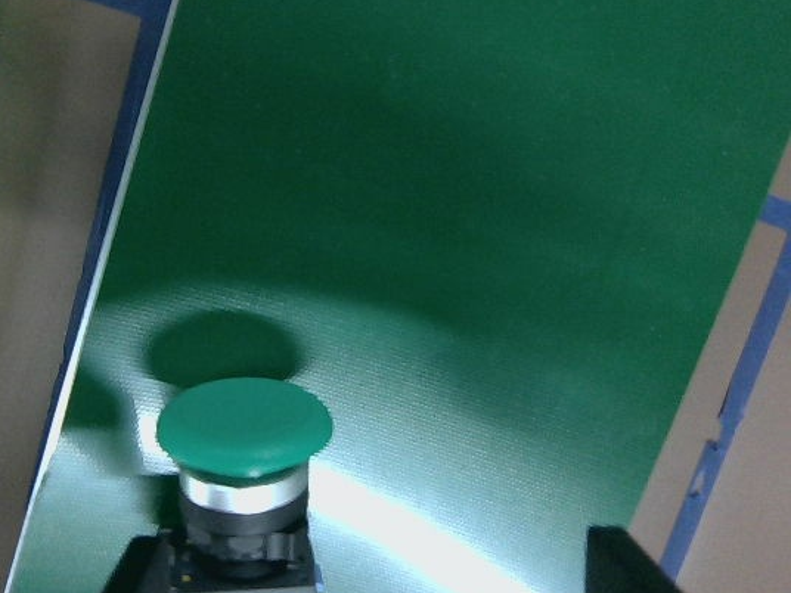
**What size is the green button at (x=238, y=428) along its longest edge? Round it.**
0.04 m

